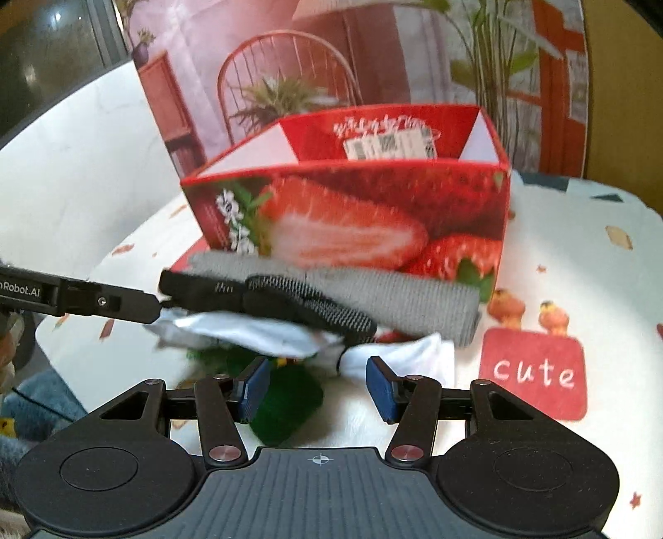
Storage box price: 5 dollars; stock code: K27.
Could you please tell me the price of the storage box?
5 dollars
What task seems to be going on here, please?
Sorting or packing cloth items
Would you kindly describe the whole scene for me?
A pile of grey, black and white cloth items lies on a light patterned table in front of an open red box printed with strawberries. A dark gripper with two jaws is in the foreground, and another dark device reaches in from the left. Behind the table is a backdrop picturing a chair and plants.
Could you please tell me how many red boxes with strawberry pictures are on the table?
There is one red box with strawberry pictures.
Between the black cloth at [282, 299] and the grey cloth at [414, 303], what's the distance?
0.106 m
